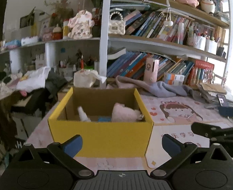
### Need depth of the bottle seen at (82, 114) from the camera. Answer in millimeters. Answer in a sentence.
The bottle seen at (82, 114) is at a depth of 360 millimeters.

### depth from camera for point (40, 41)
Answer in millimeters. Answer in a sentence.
Along the camera's viewing axis, point (40, 41) is 774 millimeters out.

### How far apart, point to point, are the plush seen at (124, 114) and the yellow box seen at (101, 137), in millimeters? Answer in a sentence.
distance from the plush seen at (124, 114) to the yellow box seen at (101, 137) is roughly 93 millimeters

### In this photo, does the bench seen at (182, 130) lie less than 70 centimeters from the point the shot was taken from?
yep

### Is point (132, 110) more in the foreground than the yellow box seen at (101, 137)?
nope

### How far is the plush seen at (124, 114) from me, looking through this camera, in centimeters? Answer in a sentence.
In this image, the depth of the plush seen at (124, 114) is roughly 33.5 centimeters.

